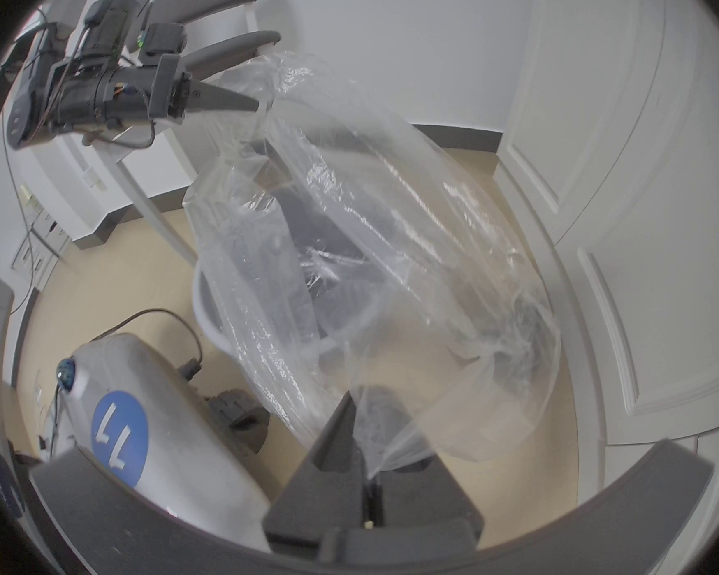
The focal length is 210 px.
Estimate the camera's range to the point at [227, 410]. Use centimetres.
The point at [227, 410] sits about 23.4cm away.
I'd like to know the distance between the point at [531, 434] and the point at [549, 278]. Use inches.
Straight line: 13.1in.
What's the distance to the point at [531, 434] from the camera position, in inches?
The depth is 10.4in.
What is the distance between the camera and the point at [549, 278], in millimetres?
It's 379mm away.
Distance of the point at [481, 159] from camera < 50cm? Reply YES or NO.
NO.
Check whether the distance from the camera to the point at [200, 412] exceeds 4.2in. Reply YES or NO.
YES.
